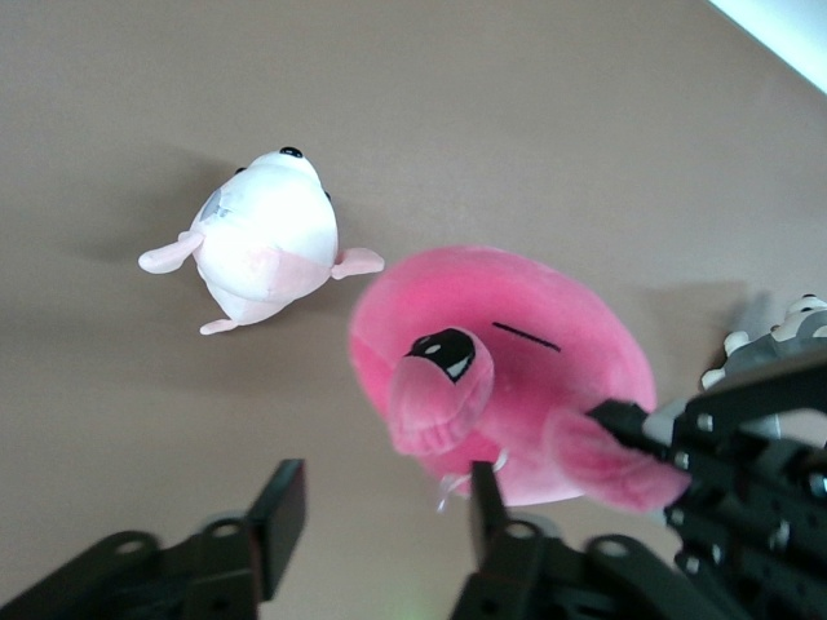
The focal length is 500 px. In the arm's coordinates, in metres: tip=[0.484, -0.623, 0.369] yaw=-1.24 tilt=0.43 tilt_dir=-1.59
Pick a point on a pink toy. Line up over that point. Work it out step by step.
Pink toy: pixel (483, 354)
Going straight down, the gripper lands at: (265, 314)
Gap right in the image ≈ 0.081 m
Gap up in the image ≈ 0.019 m (as if seen from straight overhead; perspective puts the point's pixel below the landing spot)
Image right, in the arm's axes = (cos(yaw), sin(yaw)) = (cos(-1.24), sin(-1.24)) = (0.325, -0.946)
Image up, in the arm's axes = (-sin(yaw), cos(yaw)) = (0.946, 0.325)
Move = gap right × image right + gap up × image up = 0.081 × (0.325, -0.946) + 0.019 × (0.946, 0.325) = (0.044, -0.070) m
Goal = tip + move = (0.484, -0.623) + (0.044, -0.070) = (0.528, -0.693) m
Distance to move = √(0.044² + (-0.070)²) = 0.083 m
Already lined up (within 0.02 m)? 0.083 ≥ 0.02, so no
